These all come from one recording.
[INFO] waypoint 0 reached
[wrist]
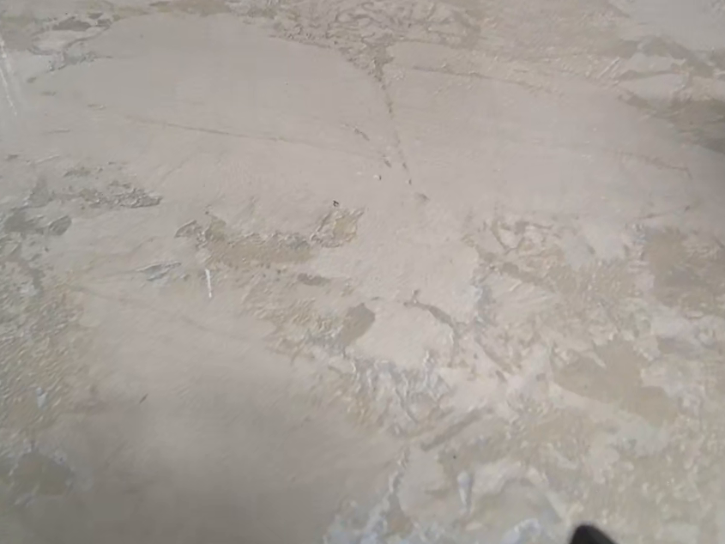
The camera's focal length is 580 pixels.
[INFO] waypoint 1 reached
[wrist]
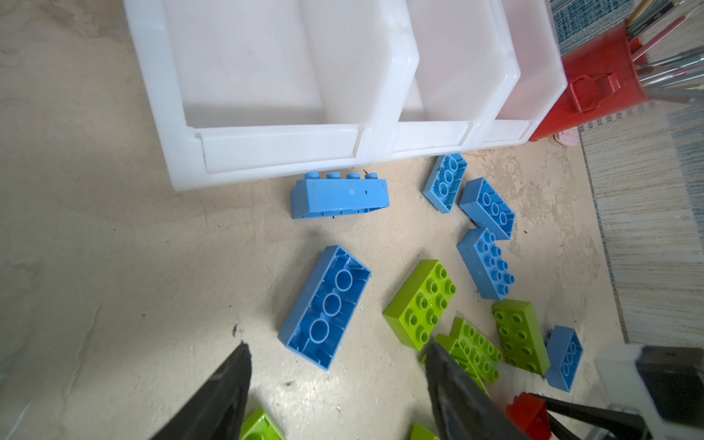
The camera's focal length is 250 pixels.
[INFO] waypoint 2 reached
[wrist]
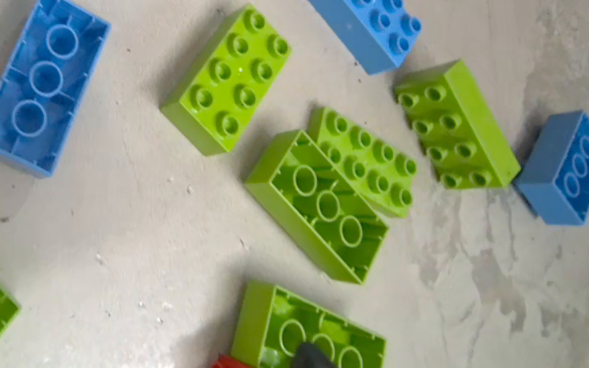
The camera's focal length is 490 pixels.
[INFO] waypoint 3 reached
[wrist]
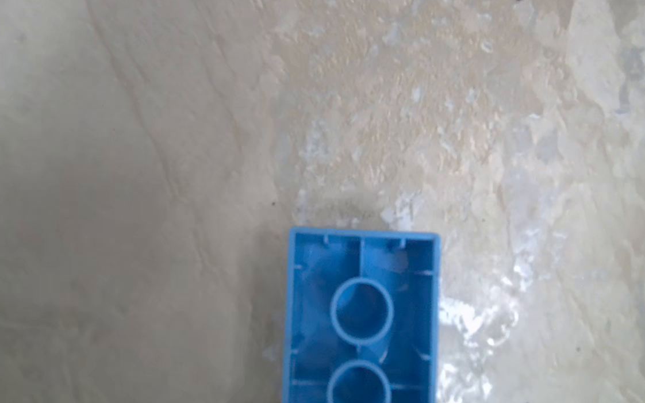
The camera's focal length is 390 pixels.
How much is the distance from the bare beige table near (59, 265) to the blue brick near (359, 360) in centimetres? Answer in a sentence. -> It's about 8.6 cm.
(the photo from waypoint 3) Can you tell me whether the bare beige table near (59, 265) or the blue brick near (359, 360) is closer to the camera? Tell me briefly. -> the blue brick
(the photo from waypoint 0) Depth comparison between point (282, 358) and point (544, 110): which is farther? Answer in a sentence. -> Point (544, 110) lies farther out.
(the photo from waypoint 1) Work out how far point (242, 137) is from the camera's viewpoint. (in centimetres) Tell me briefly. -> 12.2 cm, roughly.
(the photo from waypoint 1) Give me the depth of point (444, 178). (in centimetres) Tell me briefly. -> Close to 24.4 cm.
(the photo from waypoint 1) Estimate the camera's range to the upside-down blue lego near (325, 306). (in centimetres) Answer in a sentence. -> It's roughly 16.0 cm from the lens.
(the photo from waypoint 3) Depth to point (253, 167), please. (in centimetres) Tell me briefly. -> 11.3 cm.
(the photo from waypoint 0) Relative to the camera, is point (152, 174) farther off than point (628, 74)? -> no
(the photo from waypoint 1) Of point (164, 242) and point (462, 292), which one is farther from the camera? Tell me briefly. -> Probably point (462, 292).
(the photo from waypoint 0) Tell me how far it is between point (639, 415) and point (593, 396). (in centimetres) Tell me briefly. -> About 1.5 cm.
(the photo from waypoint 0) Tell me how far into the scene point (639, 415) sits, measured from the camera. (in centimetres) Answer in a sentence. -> It's 20.8 cm away.
